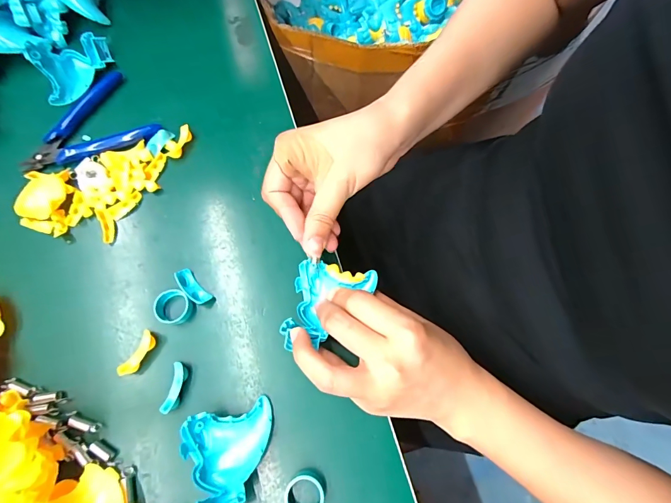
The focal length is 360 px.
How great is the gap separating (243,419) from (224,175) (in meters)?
0.198

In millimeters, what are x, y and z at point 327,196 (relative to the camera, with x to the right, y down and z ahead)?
(-6, -38, 253)

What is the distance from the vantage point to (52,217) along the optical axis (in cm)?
30.0

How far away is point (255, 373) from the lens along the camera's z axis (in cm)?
26.6

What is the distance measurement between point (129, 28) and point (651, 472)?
0.605 metres

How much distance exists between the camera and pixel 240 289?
0.939 feet

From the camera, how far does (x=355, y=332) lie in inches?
8.81

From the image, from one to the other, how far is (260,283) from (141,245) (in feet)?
0.347

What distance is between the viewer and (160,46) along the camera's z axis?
1.237ft

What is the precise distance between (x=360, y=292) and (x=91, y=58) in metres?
0.350

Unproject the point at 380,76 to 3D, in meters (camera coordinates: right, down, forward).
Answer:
(0.055, -0.214, 0.443)

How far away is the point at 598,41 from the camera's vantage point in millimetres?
199

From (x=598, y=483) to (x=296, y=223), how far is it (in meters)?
0.271

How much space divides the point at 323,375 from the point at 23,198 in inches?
11.60

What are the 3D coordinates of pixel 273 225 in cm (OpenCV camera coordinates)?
(-5.2, -2.2, 30.4)

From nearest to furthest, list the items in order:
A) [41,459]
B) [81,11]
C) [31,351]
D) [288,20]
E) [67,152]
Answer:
[41,459], [31,351], [67,152], [81,11], [288,20]

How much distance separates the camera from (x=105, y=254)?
0.297 meters

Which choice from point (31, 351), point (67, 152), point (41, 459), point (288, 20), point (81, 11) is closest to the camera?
point (41, 459)

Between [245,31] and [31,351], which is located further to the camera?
[245,31]

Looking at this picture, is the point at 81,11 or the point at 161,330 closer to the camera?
the point at 161,330

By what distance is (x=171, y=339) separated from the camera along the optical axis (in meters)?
0.277

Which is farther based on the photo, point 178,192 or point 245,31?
point 245,31

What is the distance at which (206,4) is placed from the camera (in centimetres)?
40.9
